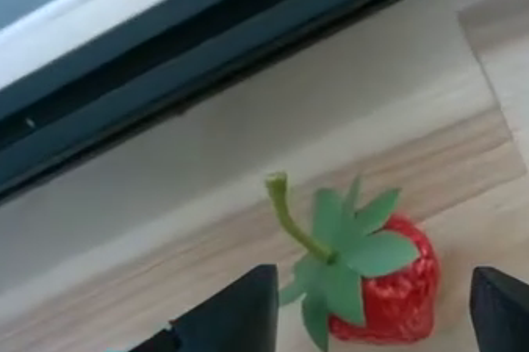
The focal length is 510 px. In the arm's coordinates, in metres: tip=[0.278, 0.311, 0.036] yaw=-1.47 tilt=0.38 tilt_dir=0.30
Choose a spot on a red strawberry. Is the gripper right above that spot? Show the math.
Red strawberry: at (399, 294)
Spot straight below the gripper: (376, 279)
Error right in the image ≈ 0.006 m
Error up in the image ≈ -0.004 m
Image right, in the arm's axes = (cos(yaw), sin(yaw)) = (cos(-1.47), sin(-1.47)) = (0.101, -0.995)
Image up, in the arm's axes = (-sin(yaw), cos(yaw)) = (0.995, 0.101)
Move = error right · image right + error up · image up = 0.006 · (0.101, -0.995) + (-0.004) · (0.995, 0.101) = (-0.003, -0.006) m
Goal = tip + move = (0.278, 0.311) + (-0.003, -0.006) = (0.275, 0.305) m
Length of the move = √((-0.003)² + (-0.006)²) = 0.007 m
Lined up (within 0.02 m)? 0.007 < 0.02, so yes
